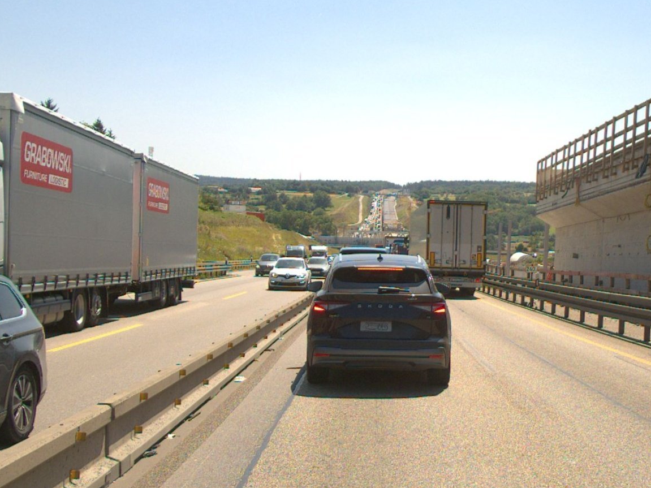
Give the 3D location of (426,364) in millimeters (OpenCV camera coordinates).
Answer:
(1161, 1318, 10387)

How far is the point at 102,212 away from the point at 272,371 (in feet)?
29.1

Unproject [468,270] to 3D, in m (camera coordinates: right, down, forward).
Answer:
(6.13, 1.08, 38.85)

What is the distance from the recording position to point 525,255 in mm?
34094

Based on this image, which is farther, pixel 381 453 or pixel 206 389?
pixel 206 389

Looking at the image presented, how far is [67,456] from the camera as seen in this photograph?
5.69m

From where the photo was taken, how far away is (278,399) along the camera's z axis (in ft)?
33.3

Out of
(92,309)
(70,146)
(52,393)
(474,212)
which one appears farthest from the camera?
(474,212)

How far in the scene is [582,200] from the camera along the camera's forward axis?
37046 millimetres

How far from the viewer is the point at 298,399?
10.3 metres

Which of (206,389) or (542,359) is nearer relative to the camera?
(206,389)

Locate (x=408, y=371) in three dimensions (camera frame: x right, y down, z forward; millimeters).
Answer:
(965, 1402, 10509)

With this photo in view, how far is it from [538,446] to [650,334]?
45.4ft

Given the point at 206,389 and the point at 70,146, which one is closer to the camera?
the point at 206,389

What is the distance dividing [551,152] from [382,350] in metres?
35.0

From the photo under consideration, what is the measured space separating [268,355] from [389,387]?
4103 millimetres

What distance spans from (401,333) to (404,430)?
2290 millimetres

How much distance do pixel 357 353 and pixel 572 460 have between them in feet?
12.1

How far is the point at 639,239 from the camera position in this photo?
3251 cm

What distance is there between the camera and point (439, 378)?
10.9 metres

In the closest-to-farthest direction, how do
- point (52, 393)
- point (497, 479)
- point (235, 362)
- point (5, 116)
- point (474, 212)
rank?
point (497, 479), point (52, 393), point (235, 362), point (5, 116), point (474, 212)

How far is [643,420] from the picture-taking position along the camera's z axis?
29.3ft

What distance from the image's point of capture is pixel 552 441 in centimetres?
774
